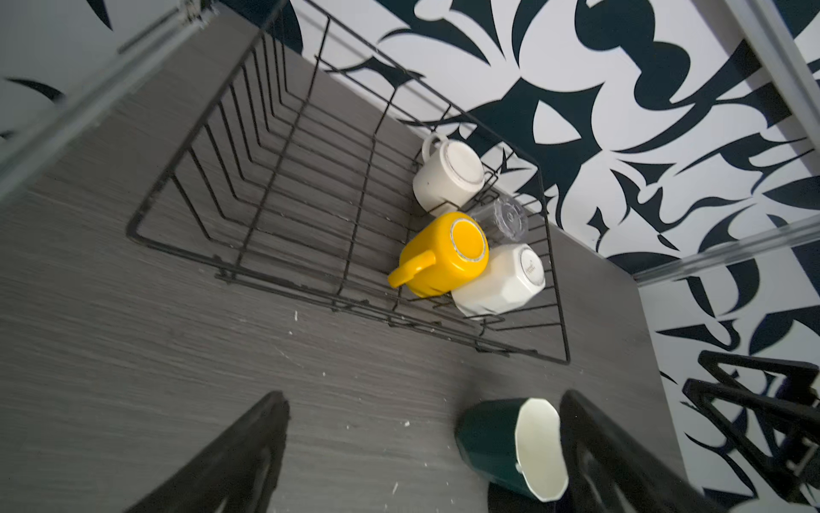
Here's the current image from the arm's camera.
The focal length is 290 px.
Question: Do you know how wide the yellow mug at (442, 259) is in inches?
Answer: Approx. 3.0 inches.

Question: How long is it, the yellow mug at (442, 259) in inches?
Answer: Approx. 4.4 inches.

Question: Depth-wise, the yellow mug at (442, 259) or the dish rack at (280, 198): which comes first?
Answer: The yellow mug.

